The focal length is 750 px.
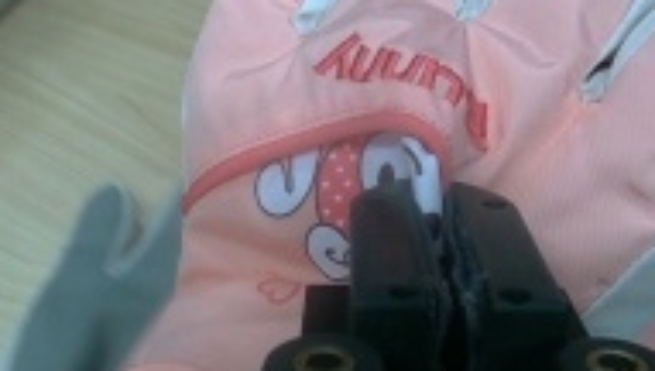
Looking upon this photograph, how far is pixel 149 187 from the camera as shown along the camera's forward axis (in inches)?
13.54

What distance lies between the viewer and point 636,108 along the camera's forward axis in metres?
0.126

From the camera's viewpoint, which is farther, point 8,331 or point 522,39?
point 8,331

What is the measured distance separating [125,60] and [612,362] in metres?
0.358

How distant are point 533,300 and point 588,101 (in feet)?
0.217

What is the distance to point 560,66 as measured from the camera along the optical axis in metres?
0.134

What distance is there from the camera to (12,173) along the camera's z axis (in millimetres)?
346

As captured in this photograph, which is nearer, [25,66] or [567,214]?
[567,214]

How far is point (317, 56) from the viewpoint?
14.3 cm

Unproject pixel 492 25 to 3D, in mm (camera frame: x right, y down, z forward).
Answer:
(32, -31, 144)

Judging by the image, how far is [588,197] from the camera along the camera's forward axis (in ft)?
0.411

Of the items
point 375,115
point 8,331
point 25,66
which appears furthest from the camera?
point 25,66

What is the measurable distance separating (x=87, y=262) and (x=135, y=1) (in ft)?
0.599

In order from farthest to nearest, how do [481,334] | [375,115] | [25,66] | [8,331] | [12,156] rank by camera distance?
1. [25,66]
2. [12,156]
3. [8,331]
4. [375,115]
5. [481,334]

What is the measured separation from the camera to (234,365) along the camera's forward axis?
124 mm

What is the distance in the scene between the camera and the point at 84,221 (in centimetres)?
32.2

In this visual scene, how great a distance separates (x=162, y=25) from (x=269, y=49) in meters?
0.276

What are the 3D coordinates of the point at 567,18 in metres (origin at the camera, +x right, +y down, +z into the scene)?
(0.045, -0.031, 0.138)

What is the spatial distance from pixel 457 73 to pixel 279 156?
0.116 ft

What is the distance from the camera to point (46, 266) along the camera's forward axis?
31.7 cm

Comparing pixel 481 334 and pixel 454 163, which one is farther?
pixel 454 163

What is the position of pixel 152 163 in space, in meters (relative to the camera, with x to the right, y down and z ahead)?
(-0.082, -0.010, 0.353)

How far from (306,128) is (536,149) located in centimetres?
4.1
